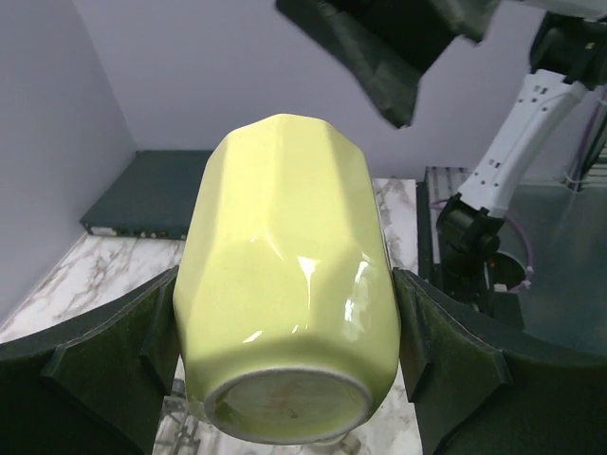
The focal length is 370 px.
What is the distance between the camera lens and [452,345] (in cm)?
8.8

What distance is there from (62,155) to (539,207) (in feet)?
3.214

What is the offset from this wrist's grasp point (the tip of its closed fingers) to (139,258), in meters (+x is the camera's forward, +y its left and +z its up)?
(0.595, 0.329, -0.034)

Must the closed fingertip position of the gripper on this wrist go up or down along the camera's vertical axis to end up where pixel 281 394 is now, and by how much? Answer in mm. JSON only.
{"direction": "down", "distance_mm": 26}

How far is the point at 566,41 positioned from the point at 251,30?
55.7 cm

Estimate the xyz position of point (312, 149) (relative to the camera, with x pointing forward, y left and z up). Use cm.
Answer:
(14.0, -0.2, 3.1)

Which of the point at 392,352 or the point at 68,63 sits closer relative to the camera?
the point at 392,352

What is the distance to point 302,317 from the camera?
9.2 centimetres

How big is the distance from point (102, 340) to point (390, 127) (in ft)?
2.714

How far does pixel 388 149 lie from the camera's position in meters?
0.870

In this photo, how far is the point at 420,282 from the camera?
123 mm

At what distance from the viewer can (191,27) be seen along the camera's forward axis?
0.764 meters

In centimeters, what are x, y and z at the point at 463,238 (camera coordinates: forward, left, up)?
(54.1, -22.9, -0.9)

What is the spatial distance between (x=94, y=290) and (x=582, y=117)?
0.989 m

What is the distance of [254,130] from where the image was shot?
0.152m

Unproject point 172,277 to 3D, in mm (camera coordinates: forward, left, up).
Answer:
(131, 47, -16)

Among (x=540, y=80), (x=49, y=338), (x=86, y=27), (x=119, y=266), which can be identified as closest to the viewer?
(x=49, y=338)

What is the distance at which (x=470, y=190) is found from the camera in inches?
21.12

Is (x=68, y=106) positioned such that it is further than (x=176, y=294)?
Yes

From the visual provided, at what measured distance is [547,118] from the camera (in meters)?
0.456

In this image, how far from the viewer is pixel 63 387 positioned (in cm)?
7.1

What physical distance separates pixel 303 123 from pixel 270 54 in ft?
2.319

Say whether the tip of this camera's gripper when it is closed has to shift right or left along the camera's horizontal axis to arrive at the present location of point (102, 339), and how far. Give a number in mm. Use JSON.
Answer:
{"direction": "left", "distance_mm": 40}

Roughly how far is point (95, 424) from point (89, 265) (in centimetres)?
76.6

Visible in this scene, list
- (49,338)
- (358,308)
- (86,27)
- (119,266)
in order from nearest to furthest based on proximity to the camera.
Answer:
(49,338), (358,308), (119,266), (86,27)

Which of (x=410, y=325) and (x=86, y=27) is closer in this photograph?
(x=410, y=325)

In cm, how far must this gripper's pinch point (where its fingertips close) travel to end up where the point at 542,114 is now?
46.1
